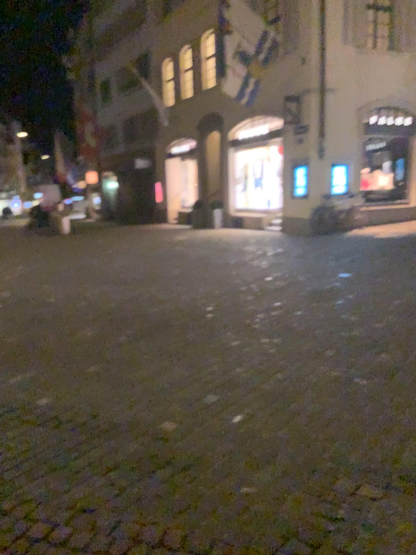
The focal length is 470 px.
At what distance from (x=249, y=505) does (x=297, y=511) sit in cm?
22

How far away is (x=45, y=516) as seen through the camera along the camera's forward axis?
223 centimetres

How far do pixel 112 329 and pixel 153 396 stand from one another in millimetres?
1703

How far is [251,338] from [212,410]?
4.72 ft

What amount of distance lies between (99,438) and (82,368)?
1.19 metres

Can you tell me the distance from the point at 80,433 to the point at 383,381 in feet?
7.25

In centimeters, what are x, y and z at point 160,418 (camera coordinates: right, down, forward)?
(-31, 97, 311)

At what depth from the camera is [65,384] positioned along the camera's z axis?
3.72 m

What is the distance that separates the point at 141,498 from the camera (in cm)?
232

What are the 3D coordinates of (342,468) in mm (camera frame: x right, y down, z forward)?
(722, 1051, 2502)

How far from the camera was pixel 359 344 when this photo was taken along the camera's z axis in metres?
4.28

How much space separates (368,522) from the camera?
6.88 feet

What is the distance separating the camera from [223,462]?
2594mm

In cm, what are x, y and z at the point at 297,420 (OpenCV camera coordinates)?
(58, 96, 300)

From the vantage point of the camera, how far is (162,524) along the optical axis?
7.00 ft

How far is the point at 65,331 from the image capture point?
4.98 m

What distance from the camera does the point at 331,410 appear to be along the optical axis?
3127 millimetres
